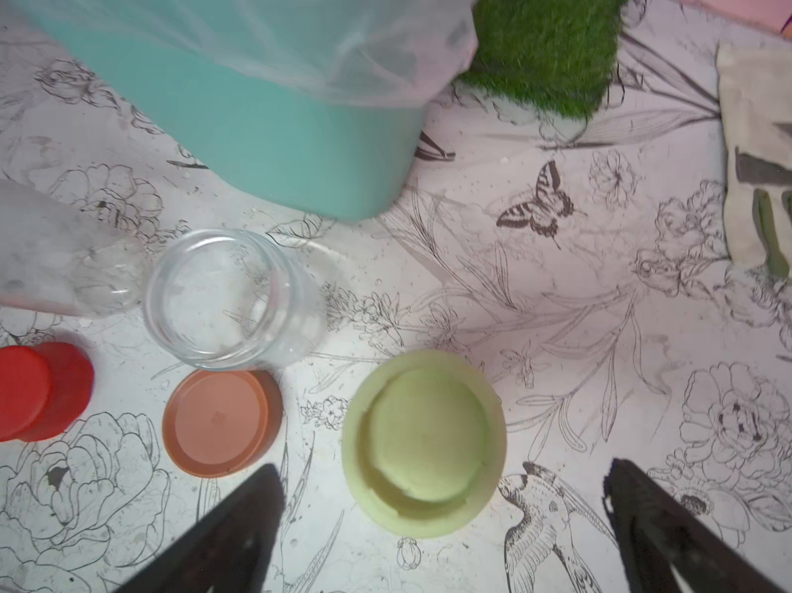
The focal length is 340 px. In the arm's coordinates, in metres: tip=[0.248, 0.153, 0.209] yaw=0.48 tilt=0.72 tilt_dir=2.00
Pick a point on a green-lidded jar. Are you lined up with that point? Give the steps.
Green-lidded jar: at (423, 444)
Spot straight below the gripper: (439, 443)
Error right in the picture: about -0.008 m
Error up in the picture: about 0.000 m
Picture right, in the arm's axes = (cos(yaw), sin(yaw)) = (cos(0.48), sin(0.48)) = (0.887, 0.462)
Picture up, in the arm's axes = (-sin(yaw), cos(yaw)) = (-0.462, 0.887)
Move = error right * picture right + error up * picture up = -0.008 * (0.887, 0.462) + 0.000 * (-0.462, 0.887) = (-0.007, -0.004) m
Target = tip + move = (0.248, 0.153) + (-0.007, -0.004) = (0.241, 0.149) m
Length of the move = sqrt((-0.007)^2 + (-0.004)^2) = 0.008 m
Lined up (within 0.02 m)? 0.008 < 0.02, so yes
